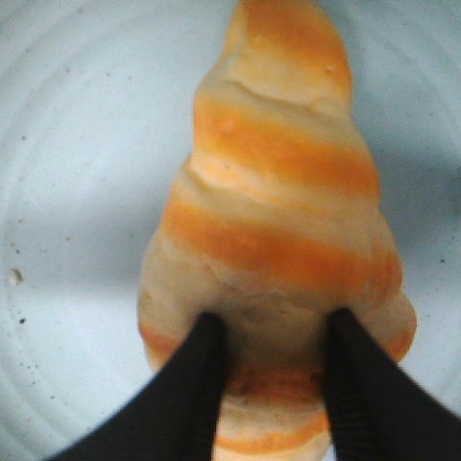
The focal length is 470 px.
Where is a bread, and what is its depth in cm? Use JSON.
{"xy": [280, 230], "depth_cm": 10.9}
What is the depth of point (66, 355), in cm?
14.8
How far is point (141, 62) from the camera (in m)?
0.131
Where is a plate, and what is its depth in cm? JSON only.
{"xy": [56, 145], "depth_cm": 13.1}
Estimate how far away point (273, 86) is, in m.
0.115
